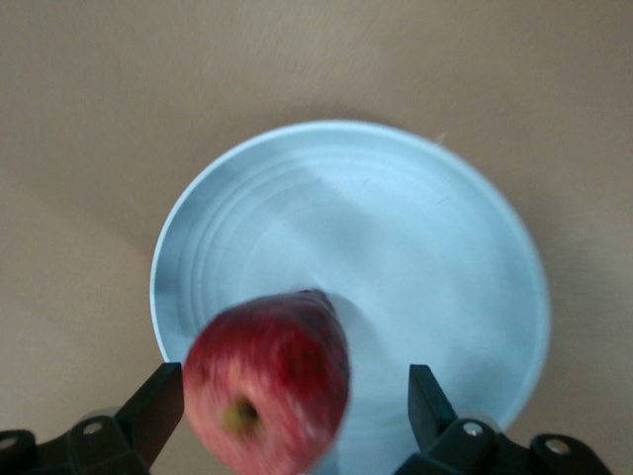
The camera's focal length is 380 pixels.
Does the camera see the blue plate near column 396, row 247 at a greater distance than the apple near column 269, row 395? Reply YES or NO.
YES
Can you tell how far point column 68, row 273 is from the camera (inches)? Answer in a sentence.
Looking through the camera, point column 68, row 273 is about 9.8 in away.
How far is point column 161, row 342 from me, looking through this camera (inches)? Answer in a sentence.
Looking through the camera, point column 161, row 342 is about 8.5 in away.
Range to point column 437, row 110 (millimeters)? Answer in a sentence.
Point column 437, row 110 appears at a camera distance of 185 mm.
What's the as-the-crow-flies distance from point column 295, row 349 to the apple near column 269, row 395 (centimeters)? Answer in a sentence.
The distance from point column 295, row 349 to the apple near column 269, row 395 is 2.0 cm.
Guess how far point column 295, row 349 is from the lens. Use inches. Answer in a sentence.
From the viewpoint of this photo, point column 295, row 349 is 6.1 in away.
